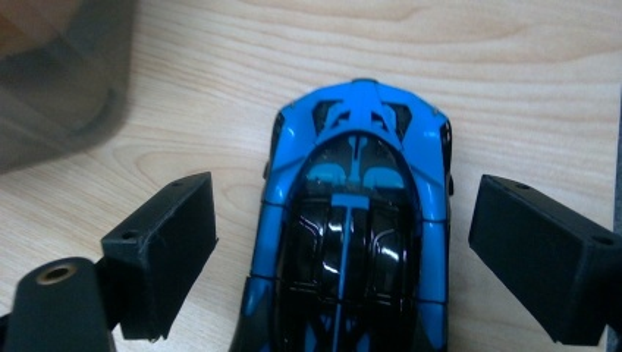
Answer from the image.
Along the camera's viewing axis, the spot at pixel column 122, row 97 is 17 centimetres out.
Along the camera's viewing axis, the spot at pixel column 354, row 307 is 9 centimetres out.
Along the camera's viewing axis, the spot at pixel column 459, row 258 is 12 centimetres out.
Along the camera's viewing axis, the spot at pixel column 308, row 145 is 12 centimetres out.
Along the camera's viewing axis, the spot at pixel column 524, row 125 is 14 centimetres out.
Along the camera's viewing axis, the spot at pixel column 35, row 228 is 15 centimetres out.
